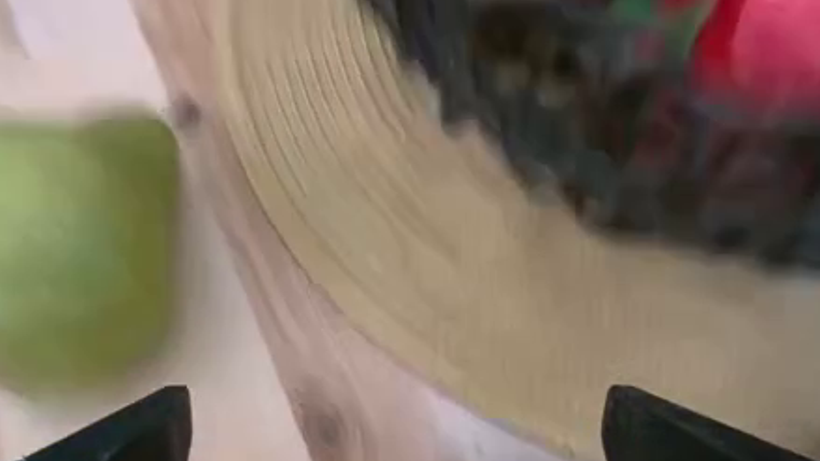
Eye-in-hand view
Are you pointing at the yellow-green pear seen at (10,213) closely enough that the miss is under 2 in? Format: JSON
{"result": false}
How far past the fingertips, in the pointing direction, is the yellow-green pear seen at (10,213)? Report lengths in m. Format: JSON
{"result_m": 0.033}
